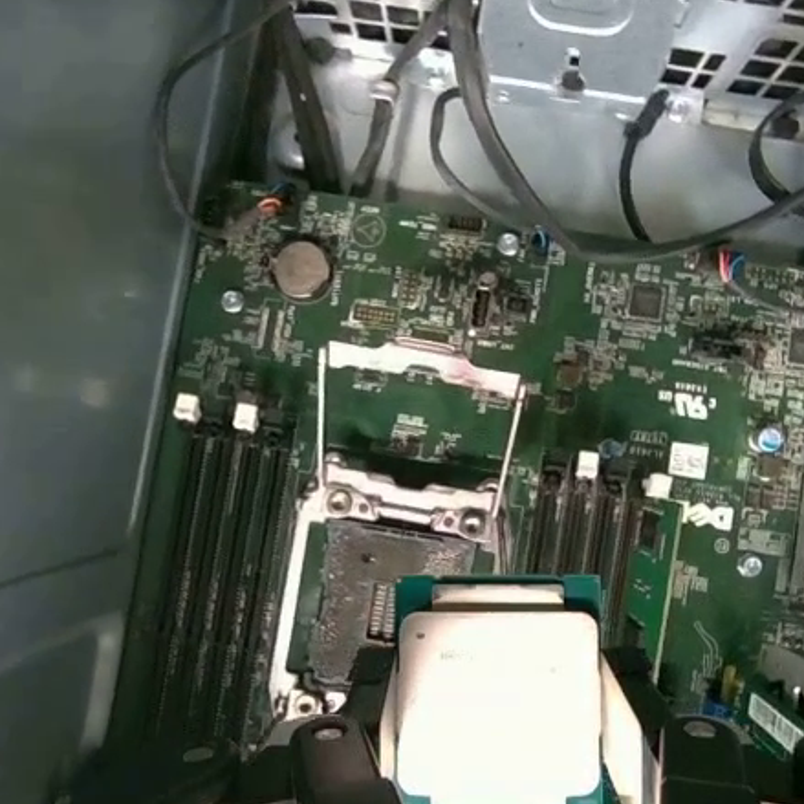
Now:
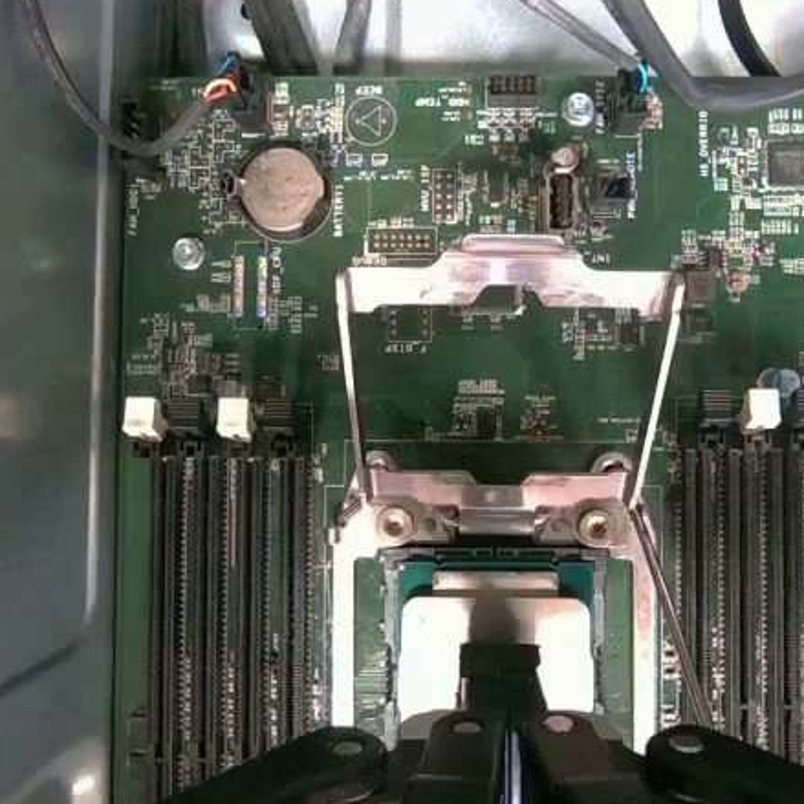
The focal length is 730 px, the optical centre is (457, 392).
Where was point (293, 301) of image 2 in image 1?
[297, 344]
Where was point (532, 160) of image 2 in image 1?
[471, 273]
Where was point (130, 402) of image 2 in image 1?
[181, 396]
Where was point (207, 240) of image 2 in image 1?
[246, 294]
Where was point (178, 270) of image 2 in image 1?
[223, 311]
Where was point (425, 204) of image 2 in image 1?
[395, 292]
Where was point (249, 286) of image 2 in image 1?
[269, 329]
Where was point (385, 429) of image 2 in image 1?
[343, 439]
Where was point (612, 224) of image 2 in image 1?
[518, 325]
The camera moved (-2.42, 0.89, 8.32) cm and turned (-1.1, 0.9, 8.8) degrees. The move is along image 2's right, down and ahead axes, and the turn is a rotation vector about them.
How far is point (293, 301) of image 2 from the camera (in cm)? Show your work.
Same point in image 1: (297, 344)
Lens distortion: small
Without the rotation = (297, 344) rotated by (1.1, -0.9, -8.8) degrees = (278, 356)
Parallax in y = 356 - 301 = 55 px
Pixels from centre = 356 - 392 = -36 px
Depth = (focal length · move down - pixels from centre · move ahead) / parallax = (730 · 0.89 - (-36) · 8.32) / 55 = (649.7 - (-299.52)) / 55 = 949.22 / 55 = 17.3 cm
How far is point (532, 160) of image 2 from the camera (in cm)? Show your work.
Same point in image 1: (471, 273)
Lens distortion: small
Without the rotation = (471, 273) rotated by (1.1, -0.9, -8.8) degrees = (440, 259)
Parallax in y = 259 - 160 = 99 px
Pixels from centre = 259 - 392 = -133 px
Depth = (focal length · move down - pixels from centre · move ahead) / parallax = (730 · 0.89 - (-133) · 8.32) / 99 = (649.7 - (-1106.56)) / 99 = 1756.26 / 99 = 17.7 cm
